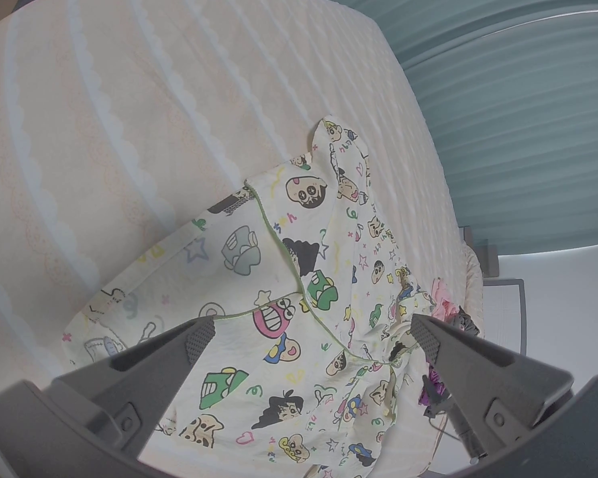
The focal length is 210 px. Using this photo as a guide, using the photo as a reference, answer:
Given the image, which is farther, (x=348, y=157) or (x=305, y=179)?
(x=348, y=157)

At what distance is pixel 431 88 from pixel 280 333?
1500 millimetres

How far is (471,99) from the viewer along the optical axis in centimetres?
83.4

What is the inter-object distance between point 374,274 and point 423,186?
0.466 m

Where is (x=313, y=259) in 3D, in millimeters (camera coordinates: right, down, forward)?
(17, 24, 242)

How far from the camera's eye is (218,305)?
0.584ft

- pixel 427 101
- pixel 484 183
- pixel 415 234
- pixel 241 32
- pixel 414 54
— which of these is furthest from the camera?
pixel 484 183

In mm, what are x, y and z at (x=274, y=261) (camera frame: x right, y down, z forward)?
(-26, 23, 219)

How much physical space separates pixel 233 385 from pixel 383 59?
98.3 cm

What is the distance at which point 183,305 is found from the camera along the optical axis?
0.159 m

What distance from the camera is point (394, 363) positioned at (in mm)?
406

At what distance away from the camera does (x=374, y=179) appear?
0.391 metres

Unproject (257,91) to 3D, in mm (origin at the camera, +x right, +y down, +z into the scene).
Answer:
(-55, -185, 222)

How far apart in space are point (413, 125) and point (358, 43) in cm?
37.4

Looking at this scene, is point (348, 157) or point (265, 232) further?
point (348, 157)

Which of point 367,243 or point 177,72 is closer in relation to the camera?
point 177,72

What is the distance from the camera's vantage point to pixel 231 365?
177 millimetres

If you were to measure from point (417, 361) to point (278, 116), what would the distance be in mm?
690

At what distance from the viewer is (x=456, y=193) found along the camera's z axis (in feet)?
4.317

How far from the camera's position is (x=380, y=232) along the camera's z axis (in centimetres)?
38.2

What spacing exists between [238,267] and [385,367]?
37.2 centimetres

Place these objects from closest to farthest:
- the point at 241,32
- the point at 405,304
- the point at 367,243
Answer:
the point at 241,32, the point at 367,243, the point at 405,304

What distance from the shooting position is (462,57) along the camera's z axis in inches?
27.32
